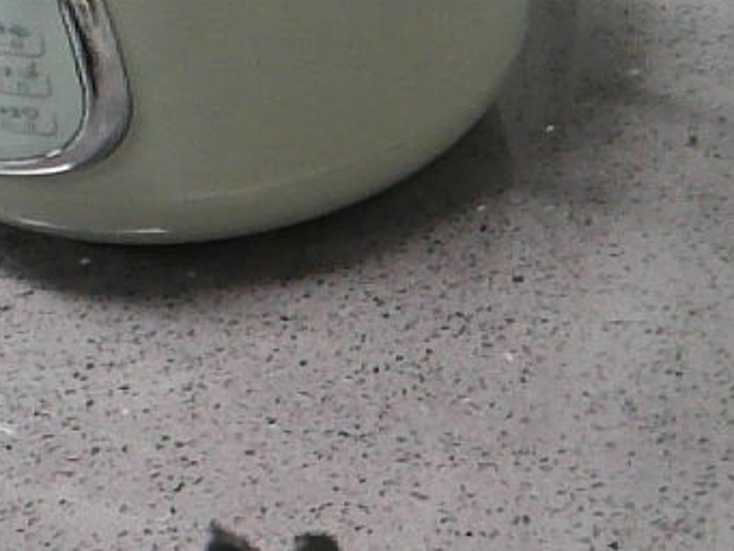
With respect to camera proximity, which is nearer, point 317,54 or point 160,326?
point 317,54

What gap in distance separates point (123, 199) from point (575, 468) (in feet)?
0.468

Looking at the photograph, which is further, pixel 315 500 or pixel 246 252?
pixel 246 252

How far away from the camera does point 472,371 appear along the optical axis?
0.968 feet

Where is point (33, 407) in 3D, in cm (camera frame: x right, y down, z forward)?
(-9.3, 3.7, 28.6)

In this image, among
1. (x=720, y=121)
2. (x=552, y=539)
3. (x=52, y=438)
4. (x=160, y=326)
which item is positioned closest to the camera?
(x=552, y=539)

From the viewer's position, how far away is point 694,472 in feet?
0.881

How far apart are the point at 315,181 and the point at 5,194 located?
91mm

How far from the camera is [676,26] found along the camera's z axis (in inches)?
17.26

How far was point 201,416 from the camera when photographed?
0.930 ft

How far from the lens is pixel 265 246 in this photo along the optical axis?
33.8 centimetres

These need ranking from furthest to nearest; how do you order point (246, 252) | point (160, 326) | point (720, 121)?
1. point (720, 121)
2. point (246, 252)
3. point (160, 326)

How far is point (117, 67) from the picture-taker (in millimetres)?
266

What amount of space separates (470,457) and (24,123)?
0.478 feet

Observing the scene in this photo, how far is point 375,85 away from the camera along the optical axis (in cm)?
29.9

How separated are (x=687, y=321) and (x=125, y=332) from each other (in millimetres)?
162

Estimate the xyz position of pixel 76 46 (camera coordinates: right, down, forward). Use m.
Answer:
(-0.072, -0.057, 0.260)

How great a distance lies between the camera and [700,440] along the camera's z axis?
0.276 metres

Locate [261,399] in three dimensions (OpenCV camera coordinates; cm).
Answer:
(-2.9, 3.4, 28.8)

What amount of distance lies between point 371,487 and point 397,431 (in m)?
0.020

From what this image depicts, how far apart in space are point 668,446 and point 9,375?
0.594 ft

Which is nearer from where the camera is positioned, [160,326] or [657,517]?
[657,517]

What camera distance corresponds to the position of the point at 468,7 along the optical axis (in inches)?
12.15
